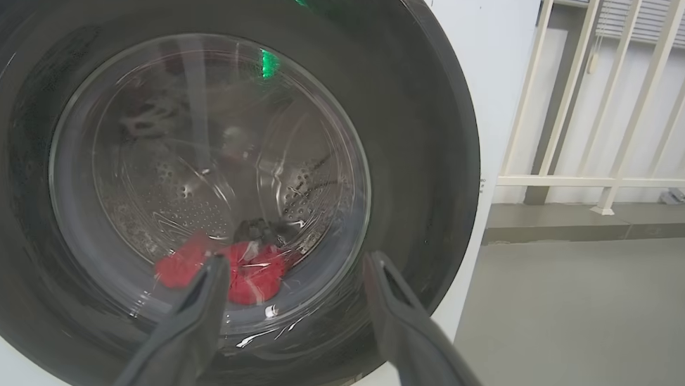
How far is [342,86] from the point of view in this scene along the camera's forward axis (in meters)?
0.30

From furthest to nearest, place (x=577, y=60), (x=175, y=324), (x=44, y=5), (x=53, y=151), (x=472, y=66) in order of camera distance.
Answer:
(x=577, y=60) → (x=472, y=66) → (x=53, y=151) → (x=44, y=5) → (x=175, y=324)

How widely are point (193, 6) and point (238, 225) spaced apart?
9.64 inches

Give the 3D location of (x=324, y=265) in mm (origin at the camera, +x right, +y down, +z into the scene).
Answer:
(-21, 85, 400)

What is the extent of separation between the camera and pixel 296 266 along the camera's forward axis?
0.43m

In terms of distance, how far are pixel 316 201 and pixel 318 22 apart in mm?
189

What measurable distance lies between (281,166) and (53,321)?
27.8 cm

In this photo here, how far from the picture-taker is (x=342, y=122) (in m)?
0.34

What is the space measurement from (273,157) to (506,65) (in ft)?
0.81

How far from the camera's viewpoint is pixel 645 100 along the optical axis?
1.56m

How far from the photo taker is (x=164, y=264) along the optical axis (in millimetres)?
404

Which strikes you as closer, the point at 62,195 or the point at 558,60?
the point at 62,195

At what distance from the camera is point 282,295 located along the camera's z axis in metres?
0.40

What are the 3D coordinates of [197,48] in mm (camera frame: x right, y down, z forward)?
(-120, -121, 286)

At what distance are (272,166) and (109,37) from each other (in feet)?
0.62

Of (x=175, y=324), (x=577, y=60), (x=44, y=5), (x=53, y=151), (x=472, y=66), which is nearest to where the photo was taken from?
(x=175, y=324)

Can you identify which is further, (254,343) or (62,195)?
(254,343)

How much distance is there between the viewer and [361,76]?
0.29 metres

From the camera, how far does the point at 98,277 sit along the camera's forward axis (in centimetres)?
32.5

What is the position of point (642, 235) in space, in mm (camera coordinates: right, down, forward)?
(1371, 196, 1639)

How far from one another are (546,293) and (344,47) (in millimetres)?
1148

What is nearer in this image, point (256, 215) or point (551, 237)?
point (256, 215)

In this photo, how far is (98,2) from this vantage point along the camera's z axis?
230mm
